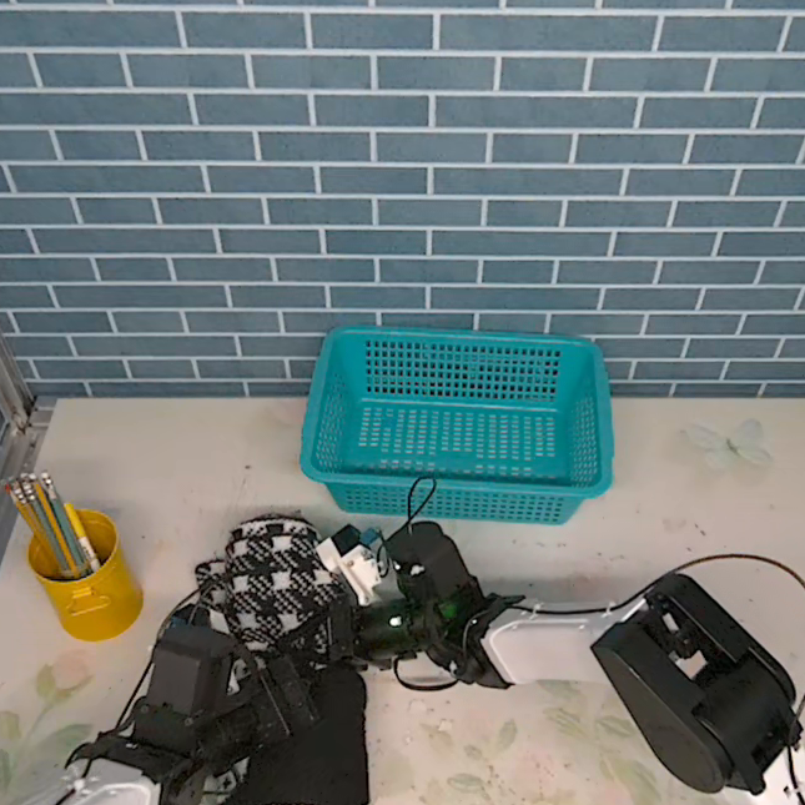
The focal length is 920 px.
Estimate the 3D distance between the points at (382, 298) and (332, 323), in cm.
7.7
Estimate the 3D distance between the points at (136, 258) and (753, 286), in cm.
74.8
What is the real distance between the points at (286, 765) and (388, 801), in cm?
12.1
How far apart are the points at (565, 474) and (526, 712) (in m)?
0.32
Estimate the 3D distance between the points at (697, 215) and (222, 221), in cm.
54.5
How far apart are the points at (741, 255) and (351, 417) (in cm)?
52.2
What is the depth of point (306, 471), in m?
1.03
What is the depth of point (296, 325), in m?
1.17
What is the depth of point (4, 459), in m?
1.23
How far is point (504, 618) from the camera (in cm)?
80.3
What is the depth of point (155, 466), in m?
1.18
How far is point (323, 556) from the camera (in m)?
0.96
